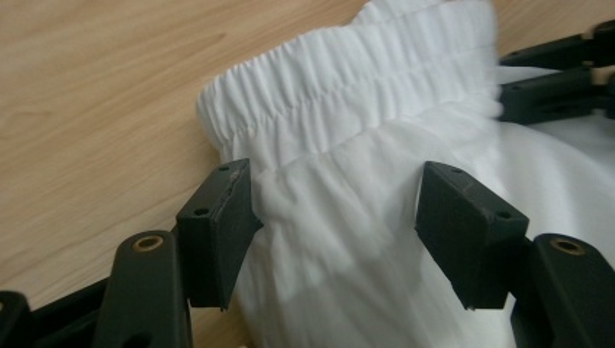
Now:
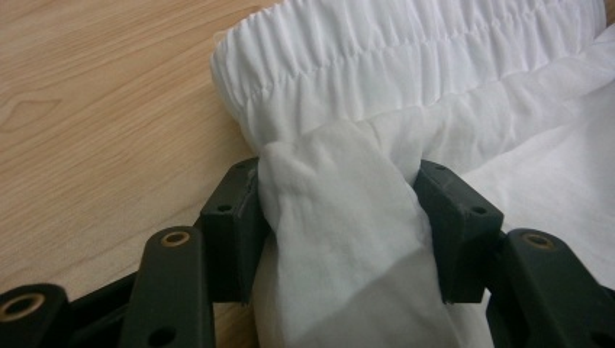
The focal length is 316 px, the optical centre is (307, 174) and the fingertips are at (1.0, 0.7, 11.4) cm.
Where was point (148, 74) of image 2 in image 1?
[129, 90]
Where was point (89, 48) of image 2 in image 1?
[76, 68]
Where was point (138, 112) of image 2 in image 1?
[120, 122]
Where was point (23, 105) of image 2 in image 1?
[18, 116]
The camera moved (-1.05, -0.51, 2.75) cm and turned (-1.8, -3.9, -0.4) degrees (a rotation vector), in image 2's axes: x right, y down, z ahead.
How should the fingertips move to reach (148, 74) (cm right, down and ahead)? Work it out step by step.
In image 1: (129, 90)
Lens distortion: small
Corrected for the turn = (129, 90) rotated by (1.8, 3.9, 0.4) degrees = (156, 81)
Shift in x = 156 - 148 = 8 px, too small to triangulate
Estimated depth ≈ 12.9 cm
Right of the camera = (x - centre x) · depth / focal length = (148 - 307) · 12.9 / 316 = -6.5 cm
Down from the camera = (y - centre y) · depth / focal length = (74 - 174) · 12.9 / 316 = -4.1 cm
Offset = (right, down, depth) - fingertips = (-6.5, -4.1, 12.9) - (1.0, 0.7, 11.4) = (-7.5, -4.8, 1.5) cm
Between the fingers? no
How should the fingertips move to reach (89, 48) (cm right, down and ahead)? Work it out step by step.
In image 1: (76, 68)
Lens distortion: small
Corrected for the turn = (76, 68) rotated by (1.8, 3.9, 0.4) degrees = (106, 60)
Shift in x = 106 - 89 = 17 px
Pixels from centre = 106 - 307 = -201 px
Depth = (focal length · move right - pixels from centre · move ahead) / shift = (316 · (-1.05) - (-201) · 2.75) / 17 = (-331.8 - (-552.75)) / 17 = 220.95 / 17 = 13.0 cm
Right of the camera = (x - centre x) · depth / focal length = (89 - 307) · 13.0 / 316 = -9.0 cm
Down from the camera = (y - centre y) · depth / focal length = (48 - 174) · 13.0 / 316 = -5.2 cm
Offset = (right, down, depth) - fingertips = (-9.0, -5.2, 13.0) - (1.0, 0.7, 11.4) = (-10.0, -5.9, 1.6) cm
Between the fingers? no
